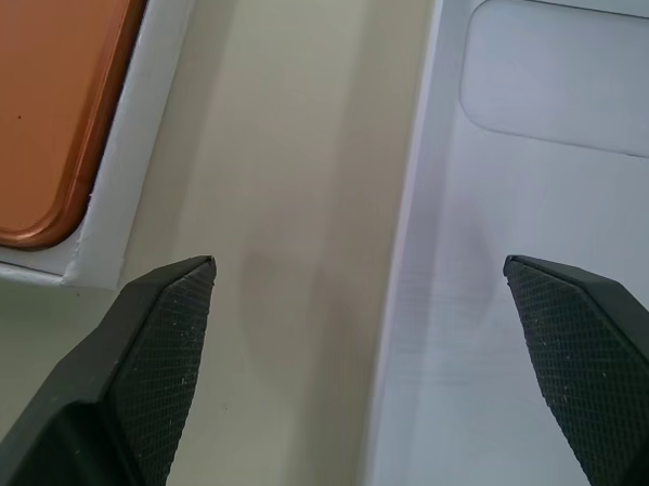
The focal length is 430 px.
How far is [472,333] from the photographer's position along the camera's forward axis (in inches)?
4.57

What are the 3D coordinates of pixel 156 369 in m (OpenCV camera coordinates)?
(-0.027, 0.020, 0.067)

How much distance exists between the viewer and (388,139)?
12.8 centimetres

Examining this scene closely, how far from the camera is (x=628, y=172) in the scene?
0.12 meters

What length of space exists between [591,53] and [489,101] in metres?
0.04

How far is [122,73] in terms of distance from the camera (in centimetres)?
10.7

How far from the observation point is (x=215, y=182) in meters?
0.13

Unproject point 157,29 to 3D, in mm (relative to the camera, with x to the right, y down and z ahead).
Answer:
(-44, -56, 111)

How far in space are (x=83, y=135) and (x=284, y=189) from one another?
5.3cm

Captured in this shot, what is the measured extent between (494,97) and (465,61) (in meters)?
0.01

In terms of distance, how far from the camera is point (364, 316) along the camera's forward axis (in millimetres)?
119

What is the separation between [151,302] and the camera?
70 mm

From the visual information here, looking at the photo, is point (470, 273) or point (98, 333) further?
point (470, 273)

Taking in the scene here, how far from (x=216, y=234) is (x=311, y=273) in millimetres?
30

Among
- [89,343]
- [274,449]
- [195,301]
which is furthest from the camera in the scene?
[274,449]

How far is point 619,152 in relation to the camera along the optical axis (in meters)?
0.12
